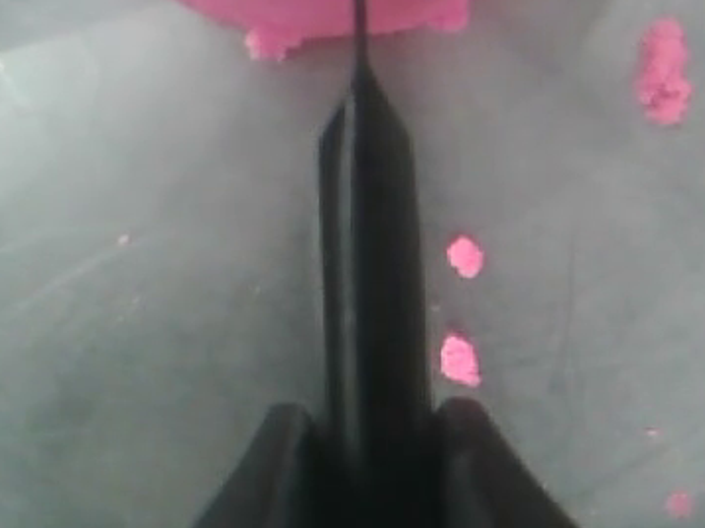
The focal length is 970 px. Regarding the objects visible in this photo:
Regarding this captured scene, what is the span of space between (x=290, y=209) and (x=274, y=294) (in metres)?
0.01

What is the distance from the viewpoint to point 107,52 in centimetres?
13.5

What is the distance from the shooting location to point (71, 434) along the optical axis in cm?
14.2

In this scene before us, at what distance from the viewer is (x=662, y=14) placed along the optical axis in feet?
0.45

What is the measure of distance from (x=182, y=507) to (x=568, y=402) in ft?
0.19

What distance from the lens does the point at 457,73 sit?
0.449 ft

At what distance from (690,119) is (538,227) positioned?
2.6 cm

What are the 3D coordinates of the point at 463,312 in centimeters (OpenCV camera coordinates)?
(1.6, 0.7, 14.1)

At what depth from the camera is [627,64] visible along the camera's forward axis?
137 mm

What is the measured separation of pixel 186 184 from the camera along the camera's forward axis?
13.7 cm

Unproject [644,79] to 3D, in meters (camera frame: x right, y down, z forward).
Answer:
(0.041, -0.026, 0.137)

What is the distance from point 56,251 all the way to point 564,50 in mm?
77

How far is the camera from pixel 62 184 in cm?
13.7

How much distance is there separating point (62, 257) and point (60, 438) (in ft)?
0.09

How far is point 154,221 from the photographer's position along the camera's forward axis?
0.453ft

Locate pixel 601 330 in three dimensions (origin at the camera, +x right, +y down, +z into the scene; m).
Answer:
(0.036, 0.010, 0.142)

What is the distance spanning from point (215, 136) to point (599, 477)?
0.246 ft

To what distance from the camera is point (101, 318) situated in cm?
14.0
